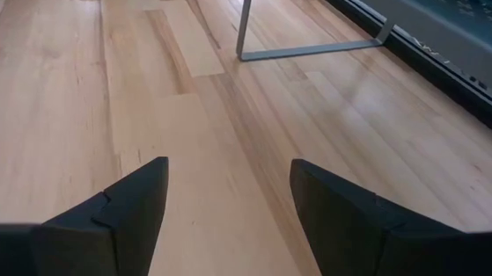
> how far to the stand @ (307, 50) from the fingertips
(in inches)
12.7 in
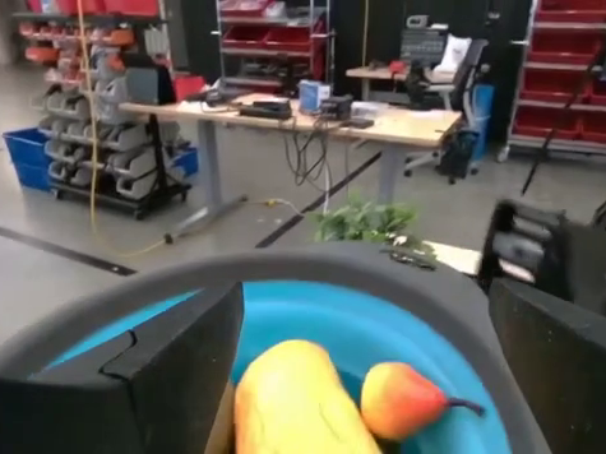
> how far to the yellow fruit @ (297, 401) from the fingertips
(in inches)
3.1 in
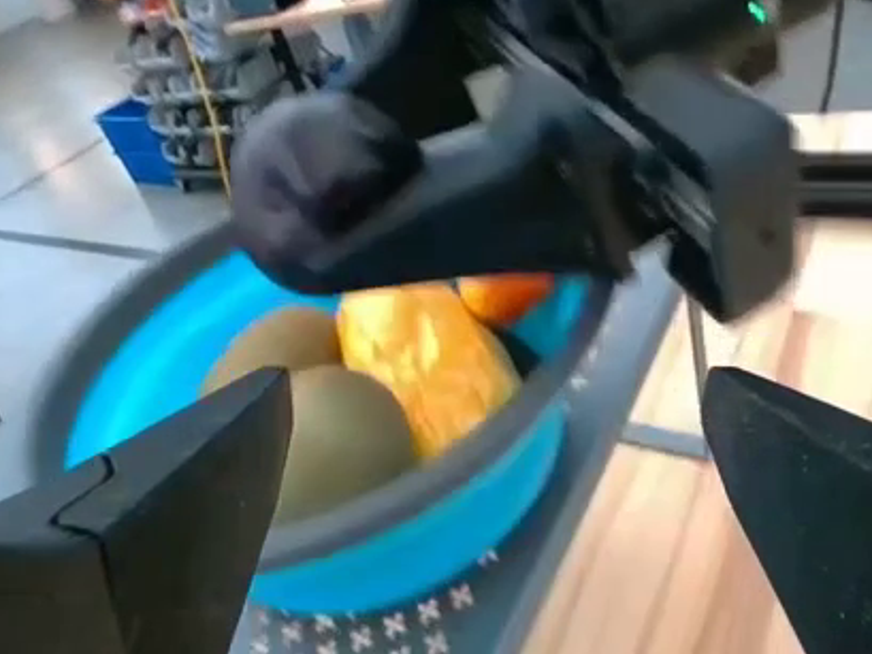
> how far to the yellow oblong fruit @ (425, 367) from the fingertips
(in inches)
4.6 in
